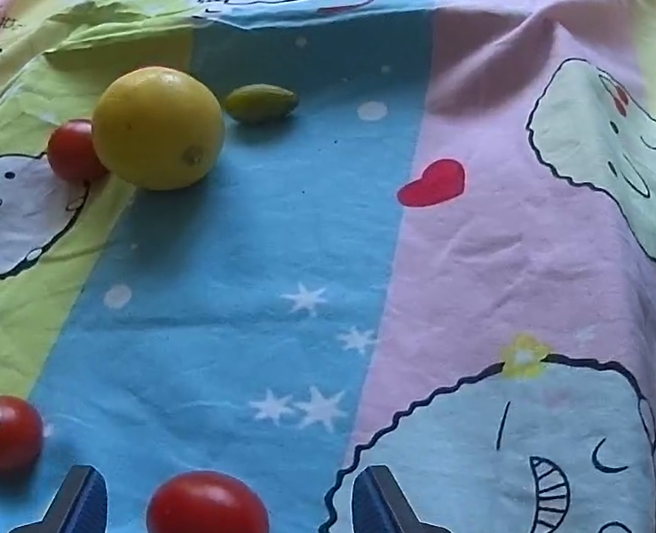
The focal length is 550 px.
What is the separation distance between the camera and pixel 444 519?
13.0 centimetres

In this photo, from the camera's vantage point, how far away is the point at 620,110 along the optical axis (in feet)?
0.662

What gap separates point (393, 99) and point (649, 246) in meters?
0.128

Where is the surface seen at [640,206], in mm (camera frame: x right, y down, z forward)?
(113, -24, 174)

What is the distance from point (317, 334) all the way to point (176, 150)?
3.51 inches

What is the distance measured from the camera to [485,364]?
0.154 m

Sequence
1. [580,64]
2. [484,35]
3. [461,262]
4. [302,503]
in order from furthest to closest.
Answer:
[484,35], [580,64], [461,262], [302,503]

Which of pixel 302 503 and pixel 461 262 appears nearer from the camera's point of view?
pixel 302 503

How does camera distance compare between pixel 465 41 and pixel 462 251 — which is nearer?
pixel 462 251

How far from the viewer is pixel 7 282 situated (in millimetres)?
215

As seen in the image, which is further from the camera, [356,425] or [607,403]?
[356,425]

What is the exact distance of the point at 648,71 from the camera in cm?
23.2

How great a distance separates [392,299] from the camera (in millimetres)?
182

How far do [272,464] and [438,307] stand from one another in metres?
0.071

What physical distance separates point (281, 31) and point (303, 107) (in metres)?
0.041

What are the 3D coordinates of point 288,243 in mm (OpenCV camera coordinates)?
(-14, -8, 203)

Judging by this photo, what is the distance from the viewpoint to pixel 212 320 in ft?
0.614

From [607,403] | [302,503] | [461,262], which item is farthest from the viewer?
[461,262]

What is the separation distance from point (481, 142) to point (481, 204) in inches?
1.38

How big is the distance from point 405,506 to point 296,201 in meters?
0.141

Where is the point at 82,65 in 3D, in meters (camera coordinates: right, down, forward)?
(-0.134, -0.119, 0.275)

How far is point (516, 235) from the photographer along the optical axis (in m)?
0.171

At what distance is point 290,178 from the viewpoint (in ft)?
0.737
